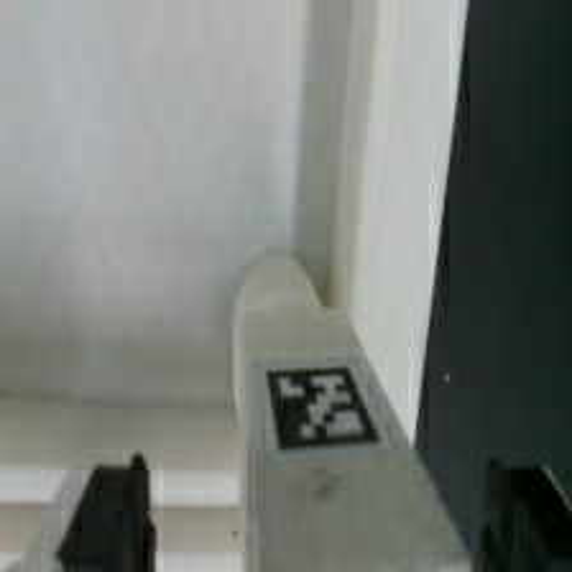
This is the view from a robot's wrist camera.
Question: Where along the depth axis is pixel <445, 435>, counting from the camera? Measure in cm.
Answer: 17.5 cm

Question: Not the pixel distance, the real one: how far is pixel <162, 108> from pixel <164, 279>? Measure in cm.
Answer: 3.3 cm

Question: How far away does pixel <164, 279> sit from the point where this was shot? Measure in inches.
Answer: 5.6 in

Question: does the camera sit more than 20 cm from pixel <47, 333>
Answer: Nope

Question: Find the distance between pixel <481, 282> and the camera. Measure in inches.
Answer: 6.5 in

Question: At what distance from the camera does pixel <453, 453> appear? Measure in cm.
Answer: 17.7 cm

